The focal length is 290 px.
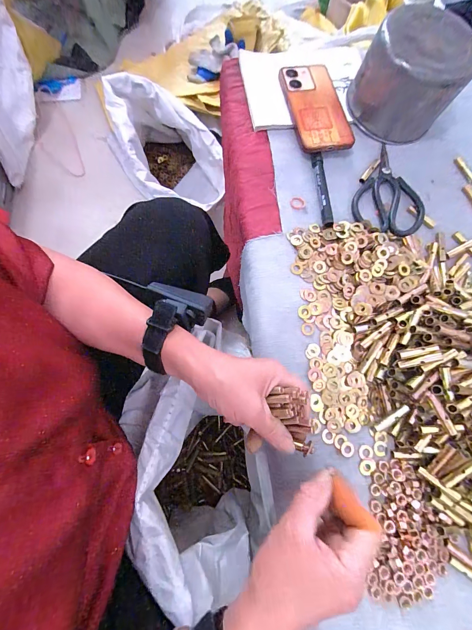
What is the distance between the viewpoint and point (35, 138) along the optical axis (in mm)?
778

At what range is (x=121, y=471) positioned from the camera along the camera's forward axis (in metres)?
0.319

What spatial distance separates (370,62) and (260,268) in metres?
0.316

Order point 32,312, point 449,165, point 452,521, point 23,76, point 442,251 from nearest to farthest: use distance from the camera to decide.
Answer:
point 32,312 < point 452,521 < point 442,251 < point 449,165 < point 23,76

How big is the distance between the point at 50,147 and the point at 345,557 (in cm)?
107.2

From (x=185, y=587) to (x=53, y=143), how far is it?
1.045 m

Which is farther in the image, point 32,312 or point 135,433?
point 135,433

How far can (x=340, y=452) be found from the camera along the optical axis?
325 millimetres

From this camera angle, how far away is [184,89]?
0.751 m

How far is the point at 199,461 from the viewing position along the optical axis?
1.819 feet

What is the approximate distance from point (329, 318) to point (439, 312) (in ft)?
0.411

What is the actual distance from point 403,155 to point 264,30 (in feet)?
2.317

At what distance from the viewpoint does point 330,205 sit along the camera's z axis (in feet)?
1.271

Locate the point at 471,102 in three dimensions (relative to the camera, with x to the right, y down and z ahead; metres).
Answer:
(0.366, -0.330, 0.445)

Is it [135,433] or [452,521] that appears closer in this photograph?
[452,521]

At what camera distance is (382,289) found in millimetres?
352

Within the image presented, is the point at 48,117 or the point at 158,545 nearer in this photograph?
the point at 158,545

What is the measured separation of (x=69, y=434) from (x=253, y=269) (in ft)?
0.894

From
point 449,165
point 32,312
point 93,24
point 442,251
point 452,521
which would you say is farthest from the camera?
point 93,24

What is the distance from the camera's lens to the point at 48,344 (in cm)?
26.2

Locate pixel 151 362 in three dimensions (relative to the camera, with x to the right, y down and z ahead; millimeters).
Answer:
(-88, 49, 297)

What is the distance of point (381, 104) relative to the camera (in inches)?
15.24

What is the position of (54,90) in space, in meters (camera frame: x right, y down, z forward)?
(-0.528, -0.655, 0.834)
